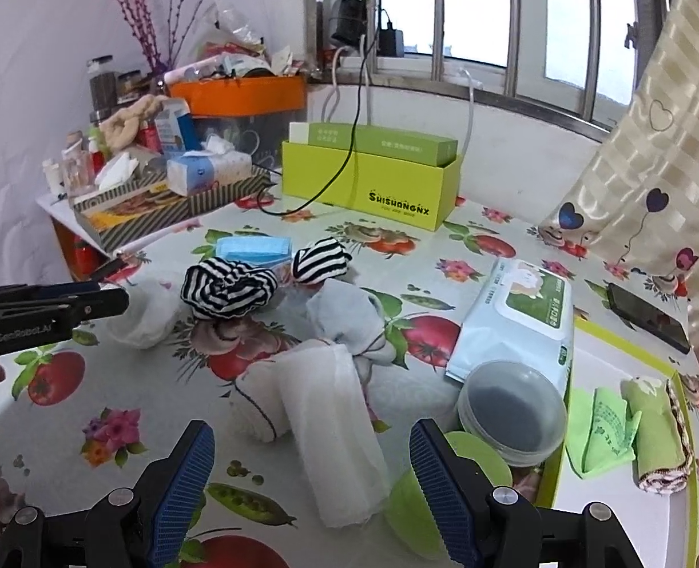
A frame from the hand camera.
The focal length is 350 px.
Find a lime box and give the pixel. If it isn't there, say "none". Answer: x=366, y=191
Less than 0.34 m between the lens and point x=377, y=54? Answer: no
